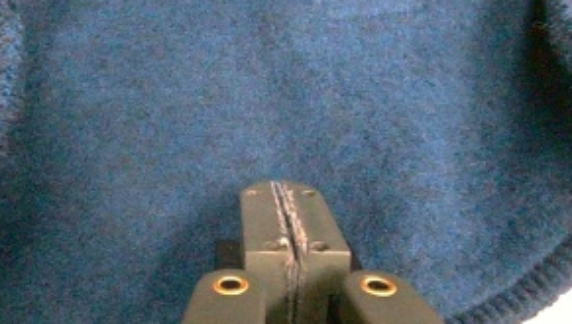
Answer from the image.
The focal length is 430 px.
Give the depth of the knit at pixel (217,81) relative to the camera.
Approx. 11.0 centimetres.
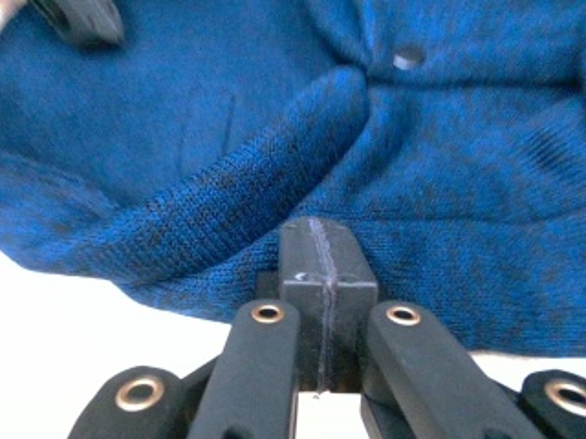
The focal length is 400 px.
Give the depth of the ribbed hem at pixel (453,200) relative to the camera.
Approx. 10.2 centimetres.
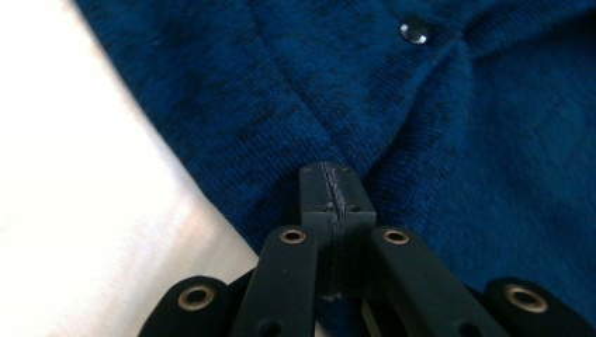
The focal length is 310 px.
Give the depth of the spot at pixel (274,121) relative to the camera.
Approx. 10.1 centimetres.
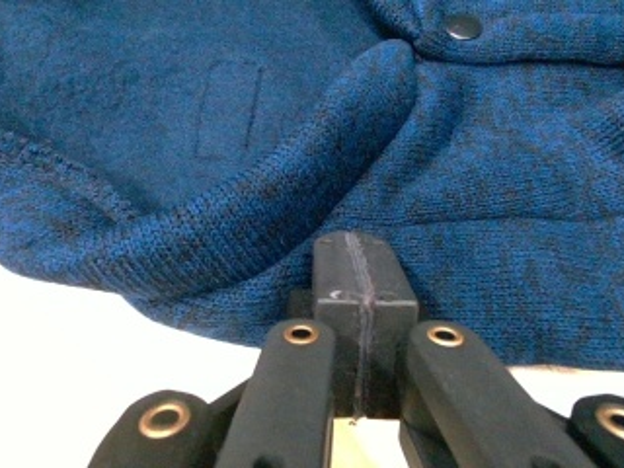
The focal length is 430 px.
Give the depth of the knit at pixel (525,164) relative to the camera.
Approx. 9.9 centimetres.
